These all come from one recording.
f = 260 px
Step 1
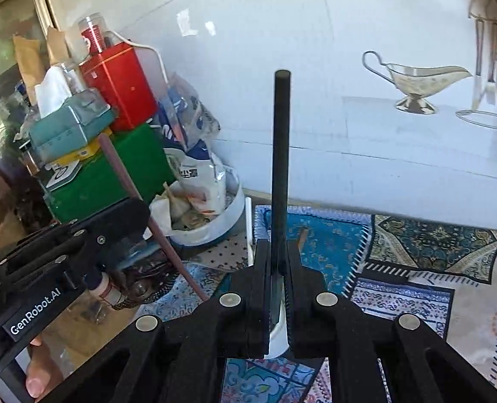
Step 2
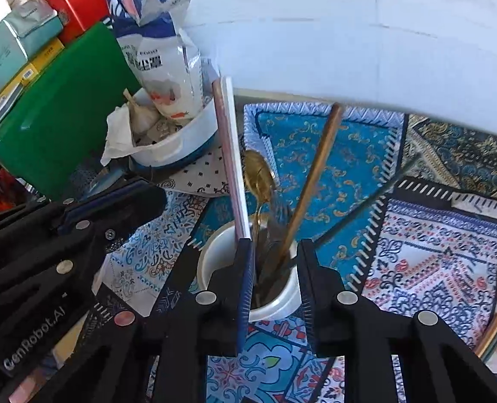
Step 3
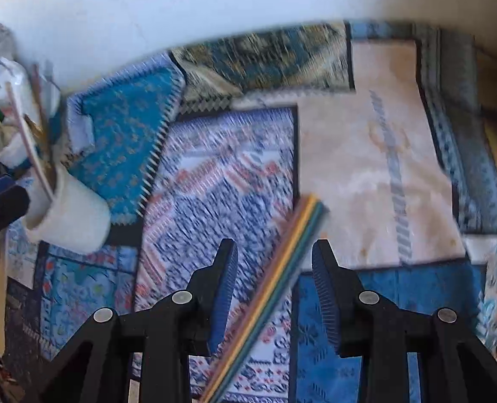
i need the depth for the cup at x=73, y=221 24.5 cm
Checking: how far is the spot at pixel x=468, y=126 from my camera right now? 23.4 cm
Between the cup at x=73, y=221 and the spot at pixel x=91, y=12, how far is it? 29.4 cm
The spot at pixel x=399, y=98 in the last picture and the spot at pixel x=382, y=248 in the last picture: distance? 19.3 cm
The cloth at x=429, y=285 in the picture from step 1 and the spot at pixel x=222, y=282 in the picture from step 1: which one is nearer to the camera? the cloth at x=429, y=285 in the picture from step 1
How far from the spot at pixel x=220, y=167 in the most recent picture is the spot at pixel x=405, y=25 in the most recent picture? 29.3 cm
